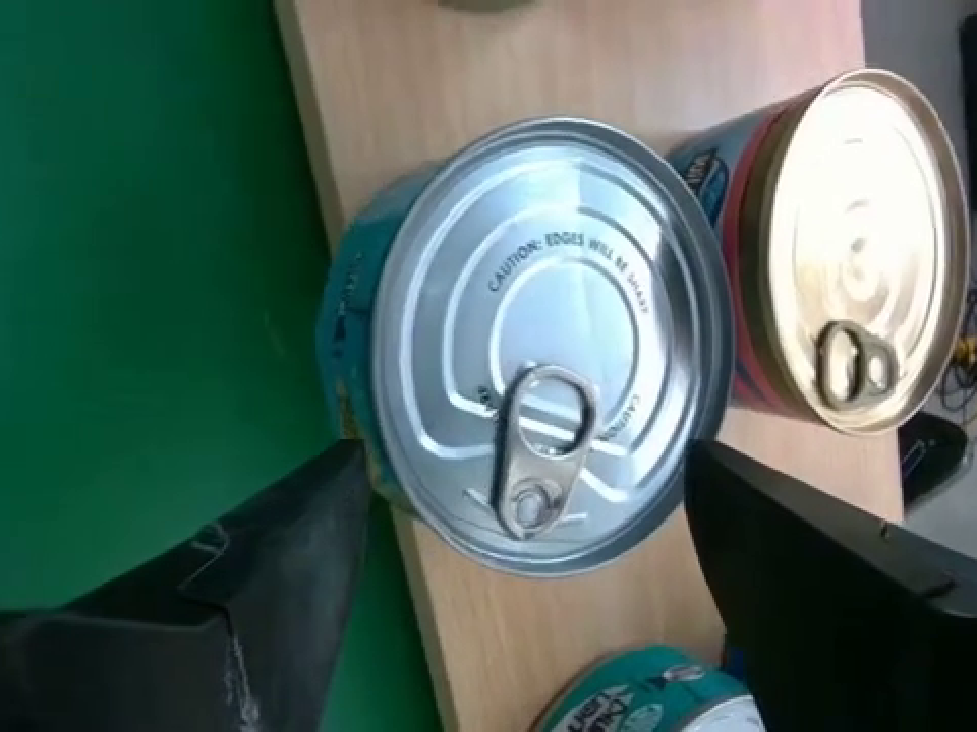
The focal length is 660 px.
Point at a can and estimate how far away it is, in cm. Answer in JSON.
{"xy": [823, 175], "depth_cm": 14.6}
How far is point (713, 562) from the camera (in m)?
0.10
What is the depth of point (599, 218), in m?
0.13
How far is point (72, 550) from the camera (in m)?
0.15
